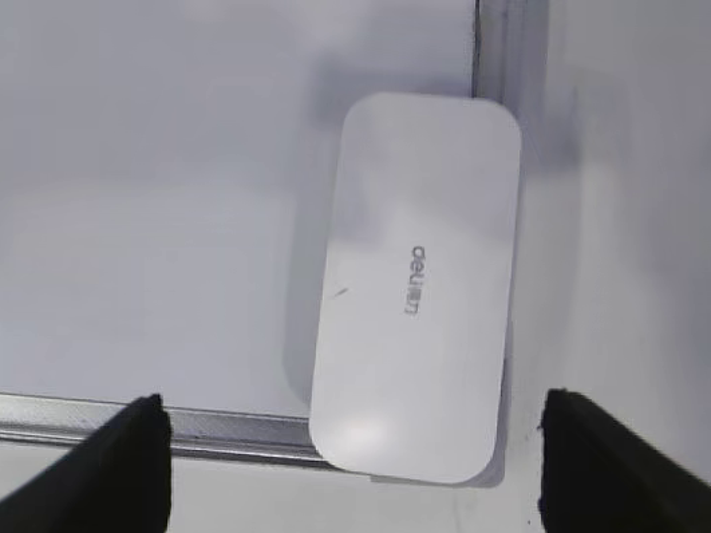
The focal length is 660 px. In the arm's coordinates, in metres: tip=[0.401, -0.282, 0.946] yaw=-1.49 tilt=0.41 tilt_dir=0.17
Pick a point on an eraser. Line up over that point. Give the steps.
Eraser: at (415, 288)
Going straight down, the gripper lands at: (358, 370)
Error right in the image: about 0.019 m
Error up in the image: about 0.026 m
Image right, in the arm's axes = (cos(yaw), sin(yaw)) = (cos(-1.49), sin(-1.49)) = (0.081, -0.997)
Image up, in the arm's axes = (-sin(yaw), cos(yaw)) = (0.997, 0.081)
Move = error right * image right + error up * image up = 0.019 * (0.081, -0.997) + 0.026 * (0.997, 0.081) = (0.027, -0.017) m
Target = tip + move = (0.401, -0.282) + (0.027, -0.017) = (0.428, -0.299) m
Distance to move = sqrt(0.027^2 + (-0.017)^2) = 0.032 m
Lined up before moving (within 0.02 m)? 0.032 >= 0.02, so no
